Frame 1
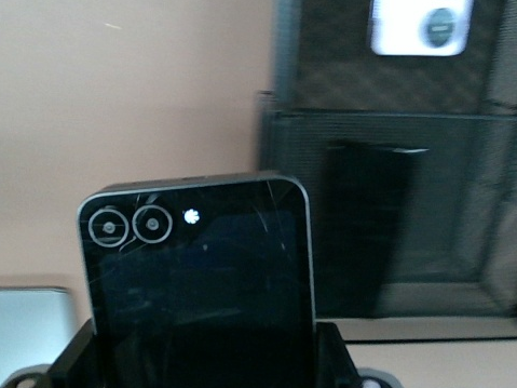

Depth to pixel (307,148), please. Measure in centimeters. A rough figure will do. 33 cm
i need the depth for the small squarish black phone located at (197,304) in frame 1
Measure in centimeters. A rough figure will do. 14 cm
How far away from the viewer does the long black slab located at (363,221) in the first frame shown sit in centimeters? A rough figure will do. 35 cm
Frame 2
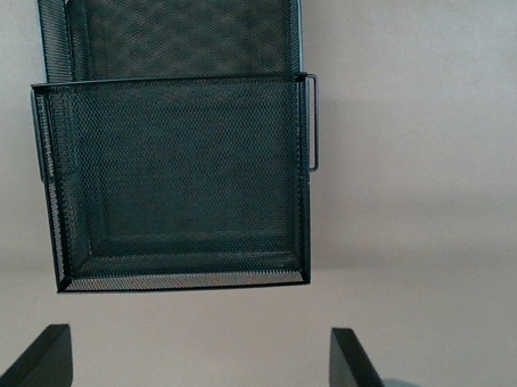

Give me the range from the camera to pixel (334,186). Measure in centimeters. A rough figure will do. 57 cm
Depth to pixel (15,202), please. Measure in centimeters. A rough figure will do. 55 cm
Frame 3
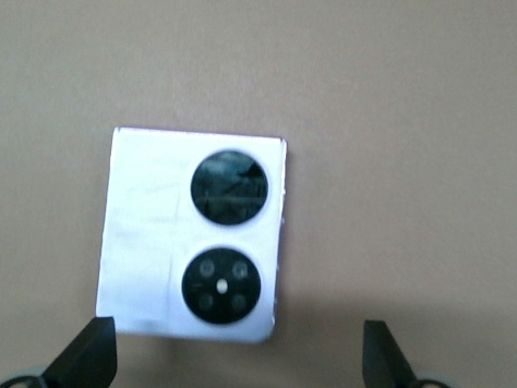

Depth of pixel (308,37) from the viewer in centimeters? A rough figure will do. 20 cm
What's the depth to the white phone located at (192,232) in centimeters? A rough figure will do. 18 cm
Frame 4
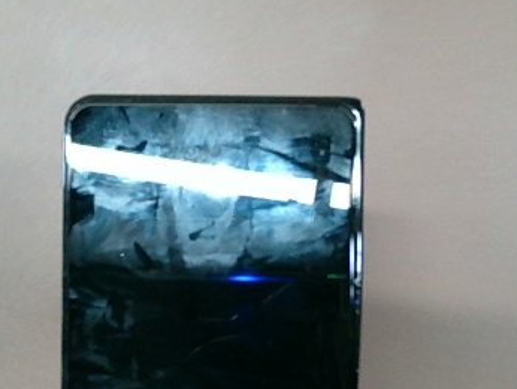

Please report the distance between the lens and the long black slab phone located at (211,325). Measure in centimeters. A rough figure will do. 14 cm
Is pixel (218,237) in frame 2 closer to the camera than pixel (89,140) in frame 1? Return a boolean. False
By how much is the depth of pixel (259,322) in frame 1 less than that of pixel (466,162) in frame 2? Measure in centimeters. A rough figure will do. 43 cm
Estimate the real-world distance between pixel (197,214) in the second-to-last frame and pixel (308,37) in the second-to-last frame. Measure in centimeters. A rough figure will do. 10 cm
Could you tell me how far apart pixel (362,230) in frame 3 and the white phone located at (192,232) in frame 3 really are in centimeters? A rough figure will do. 8 cm
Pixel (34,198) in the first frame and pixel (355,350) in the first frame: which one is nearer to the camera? Pixel (34,198) in the first frame
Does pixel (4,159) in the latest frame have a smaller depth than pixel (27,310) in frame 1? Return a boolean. True
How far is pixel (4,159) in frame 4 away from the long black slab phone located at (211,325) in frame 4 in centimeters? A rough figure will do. 17 cm
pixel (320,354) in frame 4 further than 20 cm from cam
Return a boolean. False
